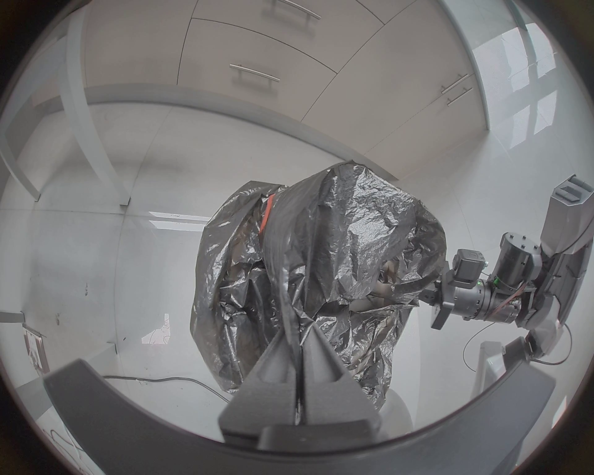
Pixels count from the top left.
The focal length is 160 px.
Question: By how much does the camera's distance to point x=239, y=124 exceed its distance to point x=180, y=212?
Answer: About 180 mm.

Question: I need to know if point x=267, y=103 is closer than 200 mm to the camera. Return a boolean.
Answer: False

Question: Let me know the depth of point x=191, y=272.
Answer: About 314 mm.

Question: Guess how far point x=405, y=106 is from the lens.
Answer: About 440 mm.

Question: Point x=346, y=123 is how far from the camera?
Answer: About 546 mm.

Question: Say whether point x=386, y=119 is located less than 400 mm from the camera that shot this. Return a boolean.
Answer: False

